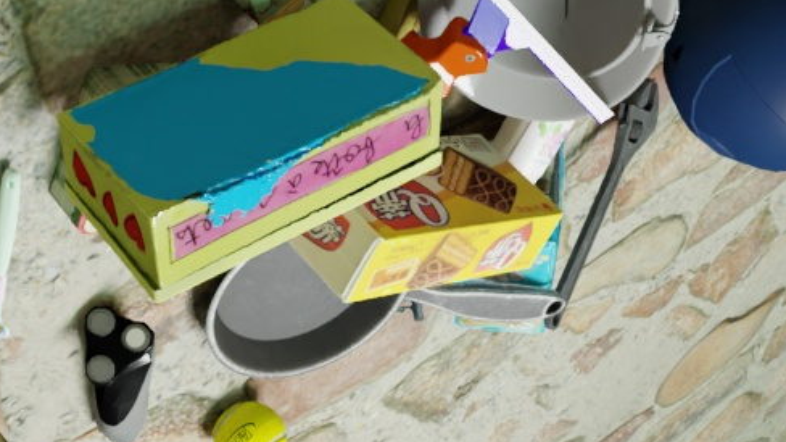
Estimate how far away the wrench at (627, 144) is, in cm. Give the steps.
Edge pixels: (644, 83), (558, 325)
Physical span across the line of sight ≈ 24.7 cm
Apparent span = √((644 − 558)² + (325 − 83)²) = 257 px
Focal length ≈ 1480 px
Depth = focal length × physical span ÷ apparent span = 1480 × 24.7 ÷ 257 = 142.2 cm
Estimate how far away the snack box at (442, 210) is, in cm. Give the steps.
Edge pixels: (341, 300), (523, 176)
Physical span across the line of sight ≈ 17.0 cm
Apparent span = √((523 − 341)² + (300 − 176)²) = 220 px
Depth = focal length × physical span ÷ apparent span = 1480 × 17.0 ÷ 220 = 114.4 cm
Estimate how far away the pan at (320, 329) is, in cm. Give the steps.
Edge pixels: (206, 313), (555, 304)
Physical span across the line of sight ≈ 30.1 cm
Apparent span = √((555 − 206)² + (313 − 304)²) = 349 px
Depth = focal length × physical span ÷ apparent span = 1480 × 30.1 ÷ 349 = 127.6 cm
